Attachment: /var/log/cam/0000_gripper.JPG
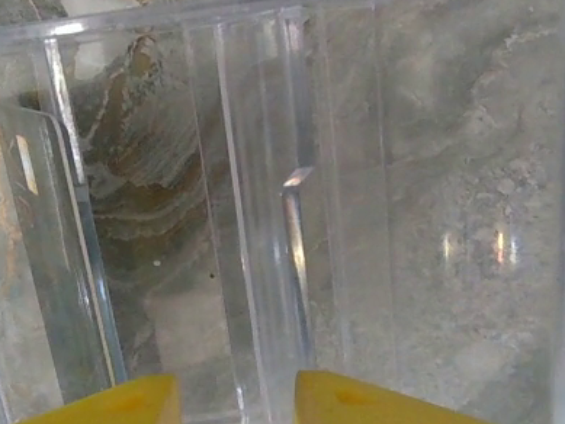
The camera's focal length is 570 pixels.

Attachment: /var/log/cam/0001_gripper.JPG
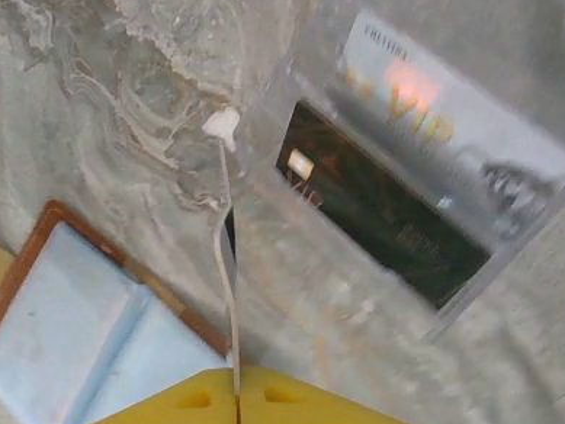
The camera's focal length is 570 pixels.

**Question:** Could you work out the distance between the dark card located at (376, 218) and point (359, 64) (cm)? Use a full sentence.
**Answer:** The dark card located at (376, 218) and point (359, 64) sit about 5.6 centimetres from each other.

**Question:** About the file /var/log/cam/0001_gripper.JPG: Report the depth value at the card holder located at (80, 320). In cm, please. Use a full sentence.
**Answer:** The camera sees the card holder located at (80, 320) at a depth of 27.4 centimetres.

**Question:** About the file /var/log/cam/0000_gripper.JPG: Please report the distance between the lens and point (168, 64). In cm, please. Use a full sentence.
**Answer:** Point (168, 64) appears at a camera distance of 12.6 centimetres.

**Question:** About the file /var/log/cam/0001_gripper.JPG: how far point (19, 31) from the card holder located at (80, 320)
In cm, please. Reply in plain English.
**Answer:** Straight-line distance, point (19, 31) to the card holder located at (80, 320): 17.5 centimetres.

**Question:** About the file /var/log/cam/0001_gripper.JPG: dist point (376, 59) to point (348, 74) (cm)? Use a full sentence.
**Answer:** From point (376, 59) to point (348, 74) it is 1.4 centimetres.

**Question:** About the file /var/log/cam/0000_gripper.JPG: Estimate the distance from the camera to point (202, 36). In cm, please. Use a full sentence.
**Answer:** From the lens, point (202, 36) is about 12.5 centimetres away.

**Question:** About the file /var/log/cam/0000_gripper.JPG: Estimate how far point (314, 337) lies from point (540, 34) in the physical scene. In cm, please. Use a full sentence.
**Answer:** From point (540, 34) to point (314, 337) it is 9.1 centimetres.

